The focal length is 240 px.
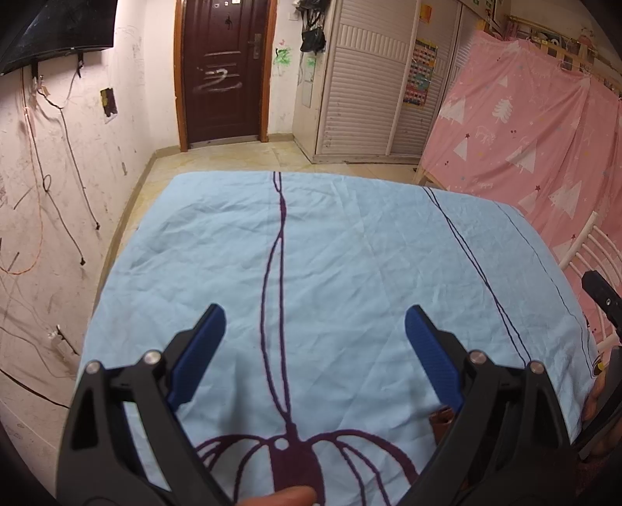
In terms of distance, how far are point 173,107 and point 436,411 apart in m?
2.530

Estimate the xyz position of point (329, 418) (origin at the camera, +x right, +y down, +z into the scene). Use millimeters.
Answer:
(8, 94, 106)

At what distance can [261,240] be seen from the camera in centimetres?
20.1

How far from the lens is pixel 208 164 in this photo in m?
1.840

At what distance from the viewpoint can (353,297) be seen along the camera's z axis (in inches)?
6.76

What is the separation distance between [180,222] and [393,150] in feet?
7.875

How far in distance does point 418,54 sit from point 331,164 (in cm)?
138.6

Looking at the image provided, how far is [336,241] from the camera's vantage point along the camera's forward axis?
21.2cm

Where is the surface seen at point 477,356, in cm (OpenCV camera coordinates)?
(5.9, 4.0, 6.6)

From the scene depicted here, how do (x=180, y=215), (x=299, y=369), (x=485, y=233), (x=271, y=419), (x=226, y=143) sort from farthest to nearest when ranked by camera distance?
(x=226, y=143)
(x=485, y=233)
(x=180, y=215)
(x=299, y=369)
(x=271, y=419)

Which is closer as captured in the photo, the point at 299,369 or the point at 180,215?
the point at 299,369

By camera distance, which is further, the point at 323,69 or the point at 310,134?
the point at 310,134

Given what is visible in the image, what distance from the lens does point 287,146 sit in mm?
2241

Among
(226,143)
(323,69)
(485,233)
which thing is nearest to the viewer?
(485,233)

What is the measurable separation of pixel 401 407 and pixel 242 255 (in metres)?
0.159

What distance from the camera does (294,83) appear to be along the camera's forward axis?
193.6 cm

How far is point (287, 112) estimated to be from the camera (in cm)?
215.5

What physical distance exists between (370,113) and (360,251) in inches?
79.44

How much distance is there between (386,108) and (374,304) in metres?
2.155

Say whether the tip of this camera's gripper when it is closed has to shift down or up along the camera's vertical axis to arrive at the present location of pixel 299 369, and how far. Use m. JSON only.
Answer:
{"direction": "down", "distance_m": 0.037}

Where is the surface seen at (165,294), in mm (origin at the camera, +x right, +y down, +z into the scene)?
(-108, 35, 147)

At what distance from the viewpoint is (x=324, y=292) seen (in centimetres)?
17.1

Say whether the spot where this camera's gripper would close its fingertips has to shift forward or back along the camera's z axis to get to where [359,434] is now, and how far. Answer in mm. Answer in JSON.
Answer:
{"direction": "back", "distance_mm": 31}

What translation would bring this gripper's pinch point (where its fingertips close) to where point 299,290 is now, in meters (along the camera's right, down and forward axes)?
(-0.011, -0.003, 0.040)

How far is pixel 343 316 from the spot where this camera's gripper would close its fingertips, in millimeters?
37

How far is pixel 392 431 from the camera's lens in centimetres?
10.1

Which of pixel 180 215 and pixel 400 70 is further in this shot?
pixel 400 70
